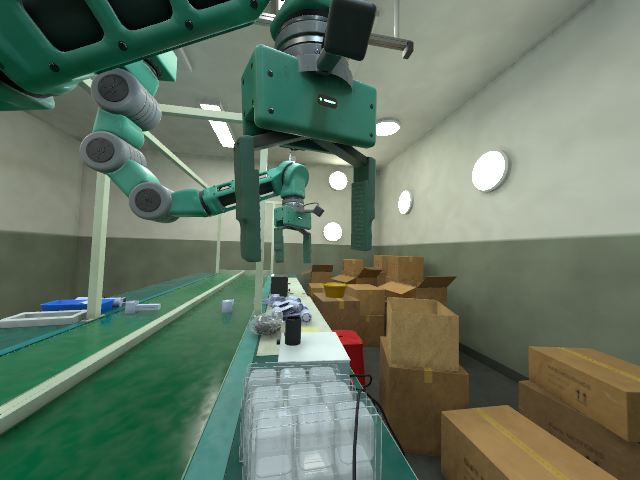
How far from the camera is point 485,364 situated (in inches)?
94.04

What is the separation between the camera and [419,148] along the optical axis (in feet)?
12.14

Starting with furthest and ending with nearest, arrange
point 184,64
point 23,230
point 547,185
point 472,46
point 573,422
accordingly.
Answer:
point 23,230 > point 184,64 > point 472,46 > point 547,185 > point 573,422

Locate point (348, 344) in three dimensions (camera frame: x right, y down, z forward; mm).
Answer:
(200, 733, 1665)

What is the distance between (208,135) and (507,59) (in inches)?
151.86

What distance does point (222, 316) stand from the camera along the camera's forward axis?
48.42 inches

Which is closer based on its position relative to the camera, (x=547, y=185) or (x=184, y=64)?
(x=547, y=185)

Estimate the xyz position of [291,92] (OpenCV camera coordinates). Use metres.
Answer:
(-0.021, -0.107, 0.172)

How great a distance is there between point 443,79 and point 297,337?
2972 mm

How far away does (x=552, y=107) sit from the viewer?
6.176ft

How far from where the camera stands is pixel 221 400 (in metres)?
0.54

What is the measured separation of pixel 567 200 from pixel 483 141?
3.521 ft

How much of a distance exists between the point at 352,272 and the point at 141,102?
3818 mm

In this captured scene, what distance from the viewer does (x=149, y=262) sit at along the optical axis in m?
4.34

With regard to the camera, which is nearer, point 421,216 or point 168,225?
point 421,216

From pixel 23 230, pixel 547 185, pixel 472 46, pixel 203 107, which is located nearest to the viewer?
pixel 547 185

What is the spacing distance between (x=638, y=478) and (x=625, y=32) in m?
2.41

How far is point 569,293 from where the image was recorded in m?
1.73

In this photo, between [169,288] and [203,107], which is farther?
[203,107]

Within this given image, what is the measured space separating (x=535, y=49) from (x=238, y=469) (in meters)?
3.25

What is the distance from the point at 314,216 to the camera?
16.040ft

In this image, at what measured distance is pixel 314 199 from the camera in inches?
193.08

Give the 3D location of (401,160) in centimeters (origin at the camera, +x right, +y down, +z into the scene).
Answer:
(145.8, -142.2, 424.9)
